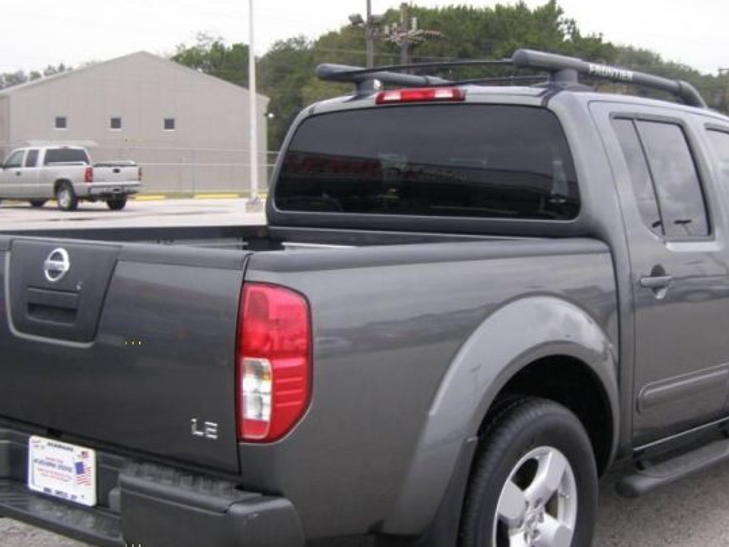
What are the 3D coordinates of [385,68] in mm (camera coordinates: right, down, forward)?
(111, -1087, 5293)

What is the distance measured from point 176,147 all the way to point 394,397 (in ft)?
165

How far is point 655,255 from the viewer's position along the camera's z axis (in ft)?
12.9

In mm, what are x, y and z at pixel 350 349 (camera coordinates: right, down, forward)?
(-39, 208, 2754)

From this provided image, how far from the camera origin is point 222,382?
271 cm

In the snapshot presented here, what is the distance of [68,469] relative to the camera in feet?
10.3

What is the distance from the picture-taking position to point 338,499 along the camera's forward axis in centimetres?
280

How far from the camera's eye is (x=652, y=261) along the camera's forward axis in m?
3.92

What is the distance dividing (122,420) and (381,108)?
2140 millimetres

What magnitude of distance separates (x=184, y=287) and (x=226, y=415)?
381 millimetres

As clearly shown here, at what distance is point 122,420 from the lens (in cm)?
297

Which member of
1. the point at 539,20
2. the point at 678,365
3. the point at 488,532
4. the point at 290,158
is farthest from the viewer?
the point at 539,20

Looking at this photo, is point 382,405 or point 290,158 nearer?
point 382,405

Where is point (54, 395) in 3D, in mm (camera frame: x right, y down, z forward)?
(-965, 379, 3147)

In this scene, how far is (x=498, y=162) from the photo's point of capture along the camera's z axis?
413 centimetres

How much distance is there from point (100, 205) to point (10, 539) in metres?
29.3

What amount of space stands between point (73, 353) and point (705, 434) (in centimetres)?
284

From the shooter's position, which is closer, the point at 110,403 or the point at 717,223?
the point at 110,403

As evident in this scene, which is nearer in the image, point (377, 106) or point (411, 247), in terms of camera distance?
point (411, 247)

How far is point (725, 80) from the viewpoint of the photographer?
2875 inches

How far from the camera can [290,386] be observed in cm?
266

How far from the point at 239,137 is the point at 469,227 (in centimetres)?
5156

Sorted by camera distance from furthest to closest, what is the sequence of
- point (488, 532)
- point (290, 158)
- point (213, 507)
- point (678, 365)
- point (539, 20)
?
point (539, 20) > point (290, 158) > point (678, 365) > point (488, 532) > point (213, 507)
